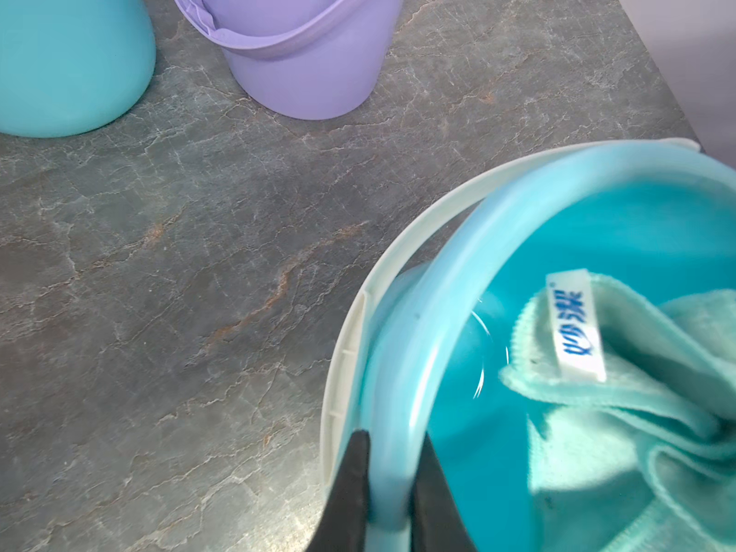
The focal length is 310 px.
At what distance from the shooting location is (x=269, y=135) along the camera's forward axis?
1.016ft

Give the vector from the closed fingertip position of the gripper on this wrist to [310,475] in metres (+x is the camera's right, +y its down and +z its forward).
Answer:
(-0.049, 0.098, 0.154)

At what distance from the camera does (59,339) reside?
0.803 feet

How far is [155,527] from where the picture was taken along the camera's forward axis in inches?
8.98

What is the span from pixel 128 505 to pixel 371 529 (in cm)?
25.1

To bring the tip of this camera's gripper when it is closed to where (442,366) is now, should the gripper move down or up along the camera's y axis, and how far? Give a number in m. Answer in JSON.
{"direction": "up", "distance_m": 0.029}

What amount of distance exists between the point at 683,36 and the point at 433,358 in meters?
0.663

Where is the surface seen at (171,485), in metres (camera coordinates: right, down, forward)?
(-0.143, 0.144, 0.235)

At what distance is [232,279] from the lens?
274 mm

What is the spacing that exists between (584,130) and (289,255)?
1.297 ft

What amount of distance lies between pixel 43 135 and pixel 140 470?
26.2 centimetres

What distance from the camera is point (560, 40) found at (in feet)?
1.359

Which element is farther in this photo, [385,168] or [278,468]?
[385,168]

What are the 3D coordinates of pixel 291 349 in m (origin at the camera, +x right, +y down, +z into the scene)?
(-0.064, 0.059, 0.269)

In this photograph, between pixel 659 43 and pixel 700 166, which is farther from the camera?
pixel 659 43

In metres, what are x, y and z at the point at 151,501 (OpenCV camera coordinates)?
(-0.155, 0.151, 0.231)

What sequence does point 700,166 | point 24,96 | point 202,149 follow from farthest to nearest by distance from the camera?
point 202,149 → point 24,96 → point 700,166

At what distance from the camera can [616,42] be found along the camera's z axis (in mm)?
435

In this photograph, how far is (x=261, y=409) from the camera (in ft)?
0.836

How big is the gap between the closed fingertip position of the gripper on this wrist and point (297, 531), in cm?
20.4

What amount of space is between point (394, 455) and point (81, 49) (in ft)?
1.029

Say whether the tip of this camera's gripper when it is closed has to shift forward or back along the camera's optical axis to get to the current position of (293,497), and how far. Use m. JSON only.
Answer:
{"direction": "forward", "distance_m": 0.149}

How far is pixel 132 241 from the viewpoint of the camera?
0.268m

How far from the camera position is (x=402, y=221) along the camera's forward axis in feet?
1.025

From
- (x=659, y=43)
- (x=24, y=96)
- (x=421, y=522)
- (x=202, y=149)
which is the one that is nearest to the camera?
(x=421, y=522)

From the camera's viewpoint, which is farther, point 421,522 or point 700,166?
point 700,166

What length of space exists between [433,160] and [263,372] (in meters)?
0.259
